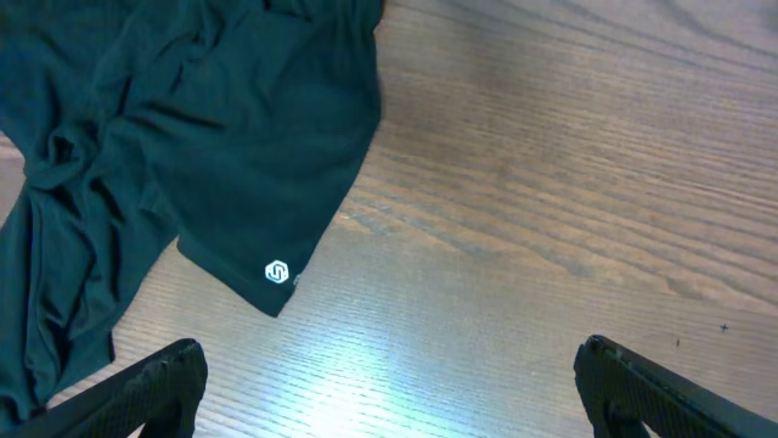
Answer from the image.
Operator: lateral delta fingertips to the small white logo at [276, 269]
Robot: Roughly 92 mm to the left for the small white logo at [276, 269].
Operator: Question for the scene: gripper goes 120 mm ahead in its facing direction — is the T-shirt at [190, 107] still beyond it?
Robot: Yep
Operator: need to line the fingers up with the T-shirt at [190, 107], which way, left or right?
Robot: Left, I think.
Operator: Along the approach vector, what's the offset from the TCP to the small white logo at [276, 269]?
Robot: Looks like 193 mm.
